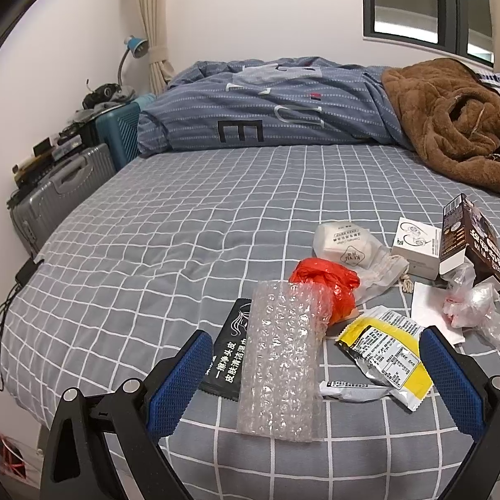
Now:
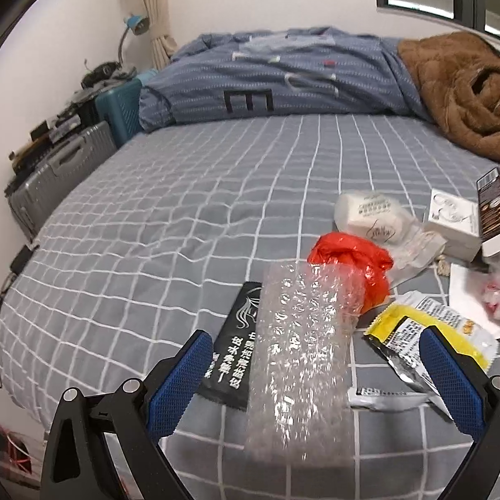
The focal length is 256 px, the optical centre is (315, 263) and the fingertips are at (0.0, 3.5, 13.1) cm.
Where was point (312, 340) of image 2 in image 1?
[290, 340]
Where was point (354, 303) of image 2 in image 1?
[323, 313]
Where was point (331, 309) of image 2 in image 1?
[305, 317]
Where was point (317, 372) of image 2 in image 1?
[293, 365]
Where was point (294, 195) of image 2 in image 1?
[280, 224]
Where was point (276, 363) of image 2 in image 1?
[262, 357]
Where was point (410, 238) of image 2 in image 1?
[378, 261]
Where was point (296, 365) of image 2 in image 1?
[277, 359]
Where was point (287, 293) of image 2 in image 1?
[271, 305]
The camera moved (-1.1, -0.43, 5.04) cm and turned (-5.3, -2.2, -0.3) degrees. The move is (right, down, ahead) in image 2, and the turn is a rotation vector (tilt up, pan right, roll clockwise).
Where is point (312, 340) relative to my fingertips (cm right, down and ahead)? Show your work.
In image 1: (290, 340)
Lens distortion: too large to triangulate
Depth by eye ≈ 16.4 cm
Right of the camera ≈ -0.2 cm
Down from the camera ≈ 5.1 cm
From the fingertips = (right, down, depth) - fingertips = (-0.2, 5.1, 16.4) - (0.0, 3.5, 13.1) = (-0.2, 1.6, 3.3) cm
If I closed now, would that point be between the fingertips? no
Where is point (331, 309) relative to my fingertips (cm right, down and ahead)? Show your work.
In image 1: (305, 317)
Lens distortion: small
Without the rotation = (305, 317) rotated by (5.3, 2.2, 0.3) degrees = (315, 293)
Disparity in x = 315 - 331 = -16 px
Pixels from centre = 315 - 315 = 0 px
Depth = (focal length * move right - pixels from centre * move ahead) / disparity = (256 * (-1.1) - 0 * 5.04) / (-16) = (-281.6 - 0) / (-16) = -281.6 / (-16) = 17.6 cm
Right of the camera = (x - centre x) * depth / focal length = (331 - 315) * 17.6 / 256 = 1.1 cm
Down from the camera = (y - centre y) * depth / focal length = (309 - 263) * 17.6 / 256 = 3.2 cm
From the fingertips = (right, down, depth) - fingertips = (1.1, 3.2, 17.6) - (0.0, 3.5, 13.1) = (1.1, -0.3, 4.5) cm
If I closed now, would that point be between the fingertips? no
